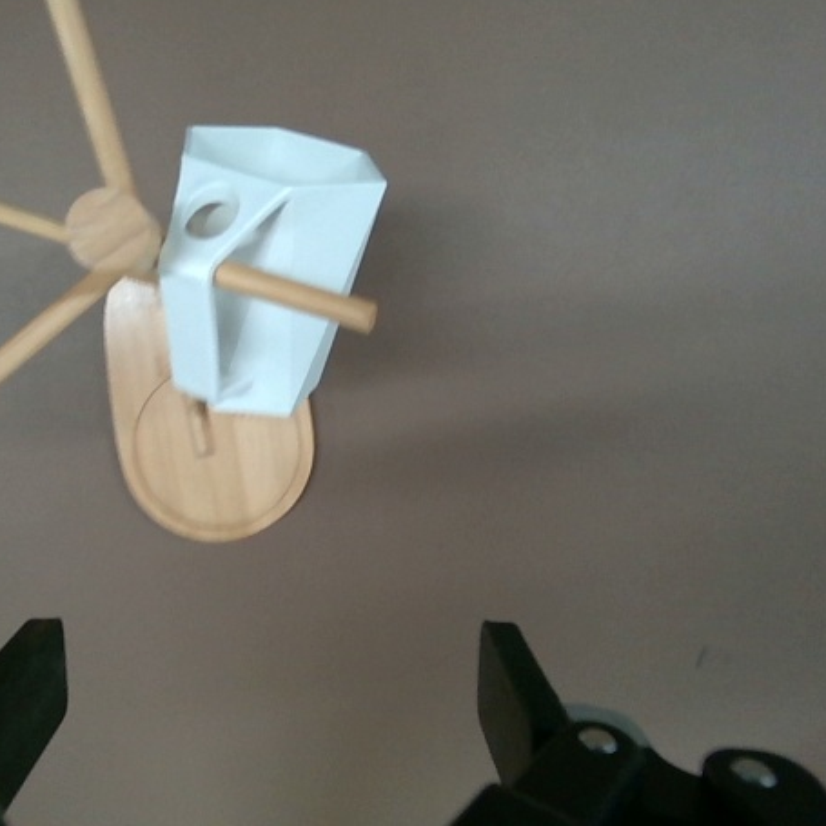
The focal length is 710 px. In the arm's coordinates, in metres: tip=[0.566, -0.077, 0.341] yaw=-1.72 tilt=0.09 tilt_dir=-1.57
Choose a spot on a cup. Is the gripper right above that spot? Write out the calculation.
Cup: pixel (282, 198)
Going straight down, the gripper lands at: (260, 450)
Gap right in the picture ≈ 0.008 m
Gap up in the picture ≈ 0.126 m
Picture right, in the arm's axes = (cos(yaw), sin(yaw)) = (cos(-1.72), sin(-1.72)) = (-0.149, -0.989)
Picture up, in the arm's axes = (-sin(yaw), cos(yaw)) = (0.989, -0.149)
Move = gap right × picture right + gap up × picture up = 0.008 × (-0.149, -0.989) + 0.126 × (0.989, -0.149) = (0.123, -0.027) m
New position = tip + move = (0.566, -0.077) + (0.123, -0.027) = (0.689, -0.104) m
Length of the move = √(0.123² + (-0.027)²) = 0.126 m
Lined up (within 0.02 m)? 0.126 ≥ 0.02, so no
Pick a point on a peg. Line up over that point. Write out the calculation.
Peg: pixel (307, 296)
Going straight down, the gripper lands at: (260, 450)
Gap right in the picture ≈ 0.015 m
Gap up in the picture ≈ 0.090 m
Picture right, in the arm's axes = (cos(yaw), sin(yaw)) = (cos(-1.72), sin(-1.72)) = (-0.149, -0.989)
Picture up, in the arm's axes = (-sin(yaw), cos(yaw)) = (0.989, -0.149)
Move = gap right × picture right + gap up × picture up = 0.015 × (-0.149, -0.989) + 0.090 × (0.989, -0.149) = (0.087, -0.028) m
New position = tip + move = (0.566, -0.077) + (0.087, -0.028) = (0.653, -0.105) m
Length of the move = √(0.087² + (-0.028)²) = 0.091 m
Already lined up (within 0.02 m)? 0.091 ≥ 0.02, so no
